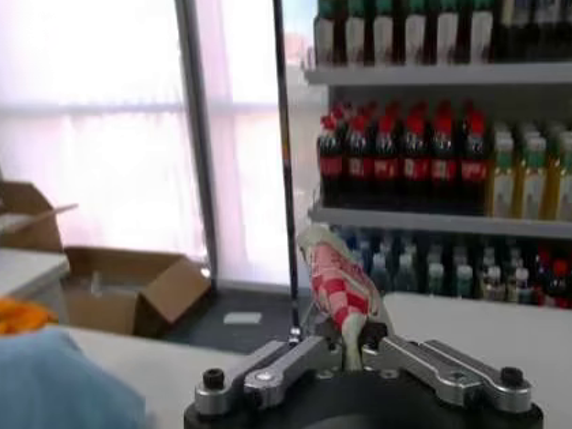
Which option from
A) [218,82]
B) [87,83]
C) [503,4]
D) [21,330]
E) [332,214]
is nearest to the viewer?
[21,330]

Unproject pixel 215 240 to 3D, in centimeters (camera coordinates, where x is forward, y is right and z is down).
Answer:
(213.3, -32.3, 12.1)

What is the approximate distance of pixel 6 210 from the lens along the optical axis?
2.348 m

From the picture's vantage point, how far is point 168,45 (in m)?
1.921

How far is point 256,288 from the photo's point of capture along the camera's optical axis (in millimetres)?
2142

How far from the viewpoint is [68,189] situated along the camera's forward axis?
2348mm

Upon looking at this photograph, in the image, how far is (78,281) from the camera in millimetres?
2364

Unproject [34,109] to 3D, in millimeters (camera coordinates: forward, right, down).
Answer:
(2246, -1199, -501)

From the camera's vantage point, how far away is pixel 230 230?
209.4 cm

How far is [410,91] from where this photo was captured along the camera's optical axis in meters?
1.346

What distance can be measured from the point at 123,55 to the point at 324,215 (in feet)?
4.353

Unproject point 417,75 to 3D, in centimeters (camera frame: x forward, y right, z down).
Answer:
(103.7, 30.9, -32.5)

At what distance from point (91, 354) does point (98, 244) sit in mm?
1970

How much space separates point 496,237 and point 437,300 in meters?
0.789

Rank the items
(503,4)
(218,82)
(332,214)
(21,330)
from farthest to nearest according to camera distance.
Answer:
(218,82), (332,214), (503,4), (21,330)

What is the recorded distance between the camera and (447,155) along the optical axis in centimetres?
107.0

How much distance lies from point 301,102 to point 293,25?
0.864 feet

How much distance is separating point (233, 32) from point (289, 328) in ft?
3.951

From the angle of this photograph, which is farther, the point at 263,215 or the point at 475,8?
the point at 263,215

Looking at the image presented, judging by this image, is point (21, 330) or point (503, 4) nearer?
point (21, 330)

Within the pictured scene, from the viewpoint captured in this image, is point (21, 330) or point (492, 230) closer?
point (21, 330)

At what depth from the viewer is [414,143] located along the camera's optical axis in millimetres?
1089

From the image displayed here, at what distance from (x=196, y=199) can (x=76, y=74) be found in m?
0.778
